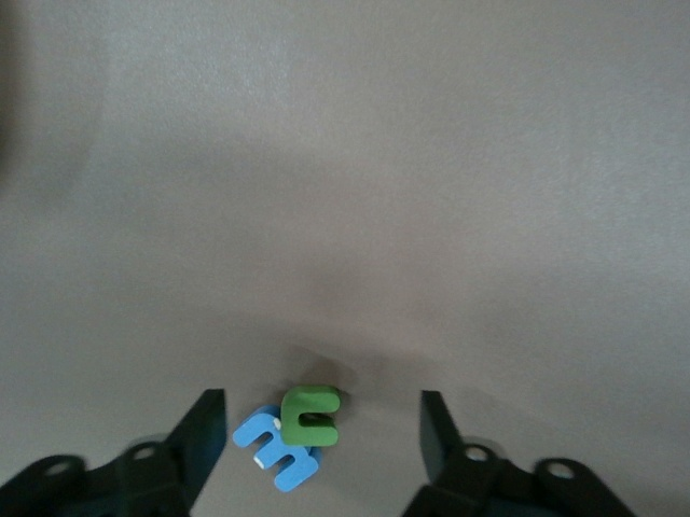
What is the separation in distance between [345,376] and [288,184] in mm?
84

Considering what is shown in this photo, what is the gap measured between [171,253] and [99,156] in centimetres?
5.1

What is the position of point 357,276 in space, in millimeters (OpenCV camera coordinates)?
(4, 5, 170)

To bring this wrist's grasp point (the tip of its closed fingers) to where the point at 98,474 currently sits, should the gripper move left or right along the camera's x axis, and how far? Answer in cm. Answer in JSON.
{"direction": "left", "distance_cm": 5.5}

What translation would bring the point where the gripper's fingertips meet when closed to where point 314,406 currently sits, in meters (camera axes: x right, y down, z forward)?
(-0.004, -0.004, 0.006)

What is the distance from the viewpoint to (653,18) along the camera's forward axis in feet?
0.46

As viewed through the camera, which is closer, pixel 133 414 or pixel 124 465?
pixel 124 465

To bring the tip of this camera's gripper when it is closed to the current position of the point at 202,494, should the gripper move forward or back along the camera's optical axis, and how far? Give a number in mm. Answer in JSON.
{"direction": "forward", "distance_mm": 34}

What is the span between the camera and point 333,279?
17.2 centimetres

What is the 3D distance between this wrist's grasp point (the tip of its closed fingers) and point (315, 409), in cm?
0.8

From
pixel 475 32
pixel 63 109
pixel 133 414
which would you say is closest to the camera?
pixel 475 32

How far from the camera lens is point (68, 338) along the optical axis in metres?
0.19

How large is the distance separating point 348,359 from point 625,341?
0.11 meters

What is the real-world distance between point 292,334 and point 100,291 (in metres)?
0.09

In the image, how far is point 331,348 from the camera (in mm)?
177

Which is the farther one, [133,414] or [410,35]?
[133,414]

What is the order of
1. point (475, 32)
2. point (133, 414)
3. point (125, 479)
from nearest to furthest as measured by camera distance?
point (125, 479) → point (475, 32) → point (133, 414)

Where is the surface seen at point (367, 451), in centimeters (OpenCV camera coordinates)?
(0.8, 8.3, 18.3)

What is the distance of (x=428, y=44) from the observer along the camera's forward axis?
15.2cm

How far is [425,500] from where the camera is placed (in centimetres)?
8.6

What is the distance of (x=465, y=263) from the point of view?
164 millimetres

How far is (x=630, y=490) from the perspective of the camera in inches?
6.71

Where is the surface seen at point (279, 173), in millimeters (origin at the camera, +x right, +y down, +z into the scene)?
(-27, -36, 167)

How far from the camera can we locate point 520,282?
0.16 metres

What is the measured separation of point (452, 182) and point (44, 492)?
151 mm

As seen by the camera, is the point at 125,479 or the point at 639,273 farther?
the point at 639,273
